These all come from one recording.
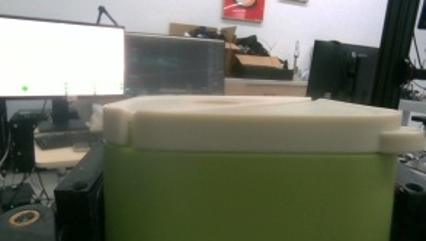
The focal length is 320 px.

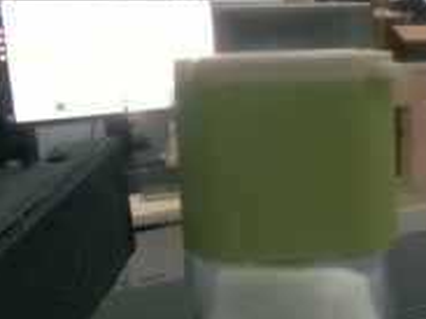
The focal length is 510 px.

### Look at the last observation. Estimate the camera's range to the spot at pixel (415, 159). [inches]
106.1 inches

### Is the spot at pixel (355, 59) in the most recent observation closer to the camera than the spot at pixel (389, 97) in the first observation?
yes

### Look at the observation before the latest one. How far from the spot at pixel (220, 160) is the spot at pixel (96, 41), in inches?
62.2 inches

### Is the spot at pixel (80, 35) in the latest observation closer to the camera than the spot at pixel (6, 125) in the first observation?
yes

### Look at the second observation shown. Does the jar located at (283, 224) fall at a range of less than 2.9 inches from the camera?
no

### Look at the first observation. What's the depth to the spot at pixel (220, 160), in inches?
2.4 inches

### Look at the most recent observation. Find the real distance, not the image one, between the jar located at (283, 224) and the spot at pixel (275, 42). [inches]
59.3 inches

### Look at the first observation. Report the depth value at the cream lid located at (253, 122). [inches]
2.4 inches

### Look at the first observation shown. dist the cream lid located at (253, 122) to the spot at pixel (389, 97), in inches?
56.3 inches

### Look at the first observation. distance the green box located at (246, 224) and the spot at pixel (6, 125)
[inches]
115.3 inches

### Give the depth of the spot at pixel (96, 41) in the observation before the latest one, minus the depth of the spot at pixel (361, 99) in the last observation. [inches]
53.9 inches

